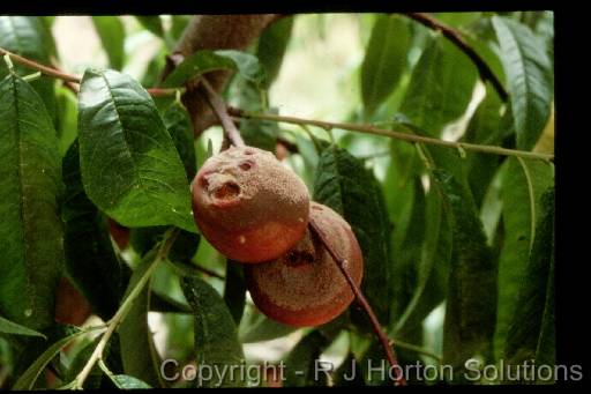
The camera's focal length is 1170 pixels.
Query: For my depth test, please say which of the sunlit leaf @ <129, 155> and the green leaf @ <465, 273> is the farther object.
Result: The more distant is the green leaf.
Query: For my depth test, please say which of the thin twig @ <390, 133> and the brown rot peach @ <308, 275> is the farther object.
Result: The more distant is the thin twig.
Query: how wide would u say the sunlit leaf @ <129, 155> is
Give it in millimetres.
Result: Close to 44 millimetres.
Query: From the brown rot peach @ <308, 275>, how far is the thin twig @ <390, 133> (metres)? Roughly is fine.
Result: I'd say 0.12 metres.
